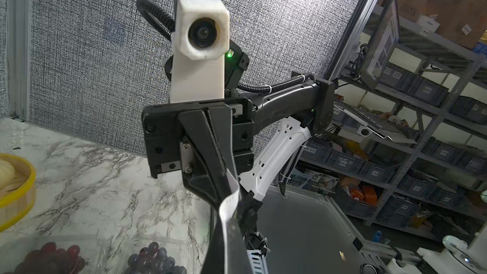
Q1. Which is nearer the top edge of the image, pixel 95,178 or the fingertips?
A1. Pixel 95,178.

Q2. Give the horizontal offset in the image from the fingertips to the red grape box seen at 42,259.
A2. Left by 256 millimetres.

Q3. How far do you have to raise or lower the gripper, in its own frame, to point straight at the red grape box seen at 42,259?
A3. Down by 196 millimetres.

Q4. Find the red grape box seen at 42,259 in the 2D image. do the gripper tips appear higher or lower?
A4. Higher.

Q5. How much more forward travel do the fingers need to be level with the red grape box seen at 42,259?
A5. Approx. 94 millimetres.

